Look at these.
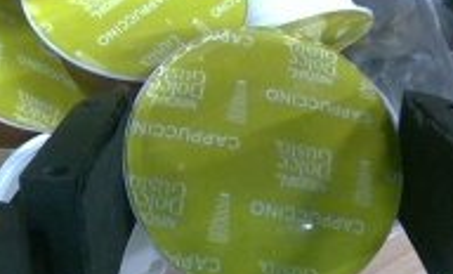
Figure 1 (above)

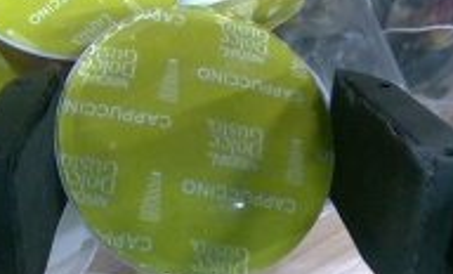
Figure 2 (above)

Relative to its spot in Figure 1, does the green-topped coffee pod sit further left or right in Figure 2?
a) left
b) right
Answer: a) left
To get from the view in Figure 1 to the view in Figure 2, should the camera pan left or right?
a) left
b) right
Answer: b) right
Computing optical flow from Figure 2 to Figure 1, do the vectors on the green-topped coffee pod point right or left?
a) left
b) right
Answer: b) right
